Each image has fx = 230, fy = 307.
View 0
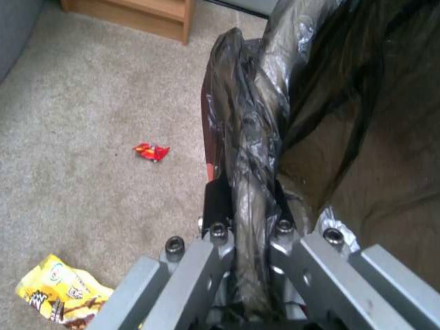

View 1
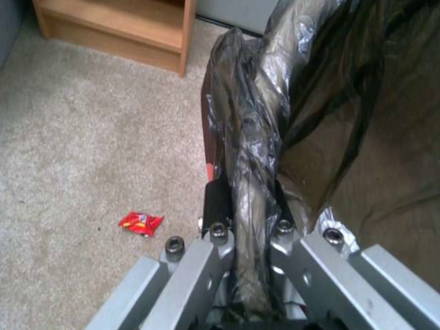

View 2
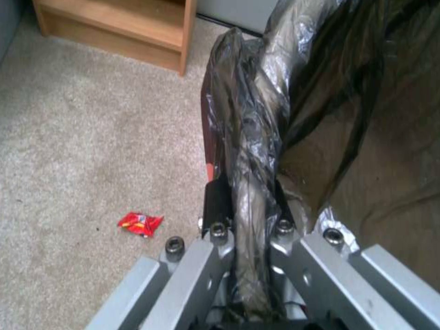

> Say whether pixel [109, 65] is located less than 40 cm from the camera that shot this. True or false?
false
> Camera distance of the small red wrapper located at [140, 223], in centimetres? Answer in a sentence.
The camera is 43.1 cm from the small red wrapper located at [140, 223].
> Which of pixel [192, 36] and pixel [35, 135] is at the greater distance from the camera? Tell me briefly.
Pixel [192, 36] lies farther out.
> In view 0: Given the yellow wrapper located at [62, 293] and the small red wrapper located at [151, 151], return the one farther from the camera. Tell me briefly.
The small red wrapper, it's more distant.
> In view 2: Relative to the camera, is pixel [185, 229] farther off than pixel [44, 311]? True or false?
true
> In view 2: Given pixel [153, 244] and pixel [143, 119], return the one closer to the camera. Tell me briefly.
That would be pixel [153, 244].
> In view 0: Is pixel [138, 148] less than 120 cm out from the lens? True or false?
true
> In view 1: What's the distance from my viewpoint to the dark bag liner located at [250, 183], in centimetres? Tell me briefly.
Somewhere near 11.0 cm.
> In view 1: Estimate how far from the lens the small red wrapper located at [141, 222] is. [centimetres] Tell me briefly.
It's about 43.4 cm away.
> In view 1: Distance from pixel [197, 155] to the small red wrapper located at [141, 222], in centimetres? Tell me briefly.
It's about 18.8 cm.
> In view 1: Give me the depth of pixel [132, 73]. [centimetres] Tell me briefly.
That's 65.8 cm.
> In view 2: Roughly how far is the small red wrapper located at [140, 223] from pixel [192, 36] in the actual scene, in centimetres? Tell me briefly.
It's about 58.3 cm.
